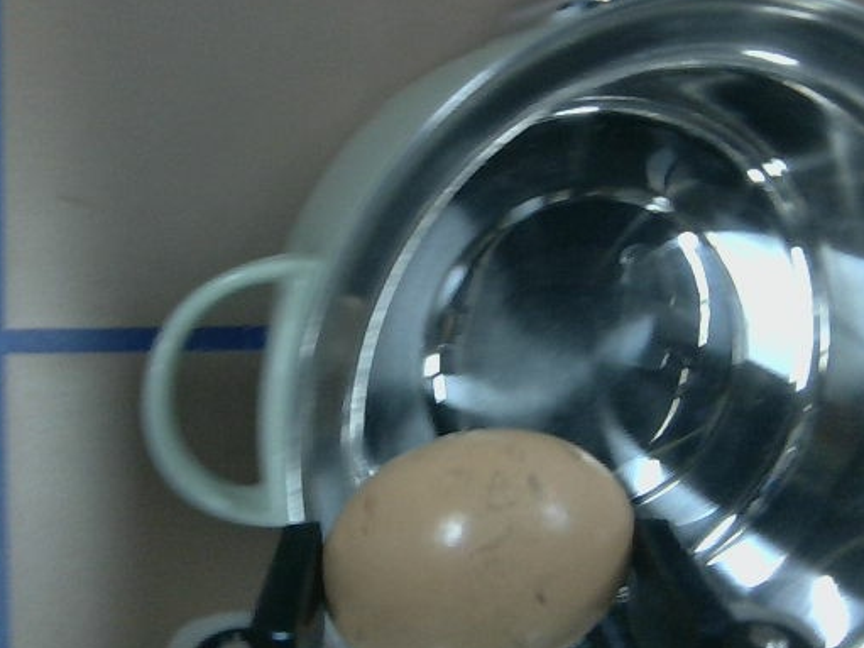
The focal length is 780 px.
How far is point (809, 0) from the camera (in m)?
0.21
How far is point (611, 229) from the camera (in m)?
0.31
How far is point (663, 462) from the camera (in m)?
0.33
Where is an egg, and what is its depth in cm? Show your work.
Pixel: (477, 555)
Endpoints: (325, 556), (628, 556)
Apparent size = 628 - 325 = 303 px
Real size ≈ 5.5 cm
Distance = focal length · real size / apparent size = 780 · 5.5 / 303 = 14.2 cm
